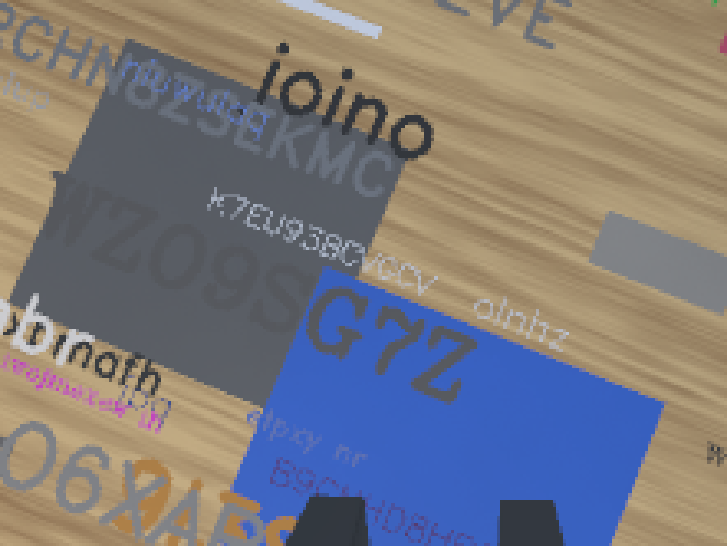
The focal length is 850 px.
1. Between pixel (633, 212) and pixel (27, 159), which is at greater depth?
pixel (27, 159)
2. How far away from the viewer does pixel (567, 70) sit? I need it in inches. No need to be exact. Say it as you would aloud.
eight inches
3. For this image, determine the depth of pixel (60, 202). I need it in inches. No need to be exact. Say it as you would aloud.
nine inches
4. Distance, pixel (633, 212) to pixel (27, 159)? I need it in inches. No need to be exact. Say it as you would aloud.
six inches
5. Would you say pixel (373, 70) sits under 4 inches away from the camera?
no
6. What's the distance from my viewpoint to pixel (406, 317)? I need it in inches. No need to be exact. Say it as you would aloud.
eight inches
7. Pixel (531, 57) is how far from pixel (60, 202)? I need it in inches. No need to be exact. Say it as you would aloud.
five inches
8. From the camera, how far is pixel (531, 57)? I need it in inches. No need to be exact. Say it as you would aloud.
eight inches
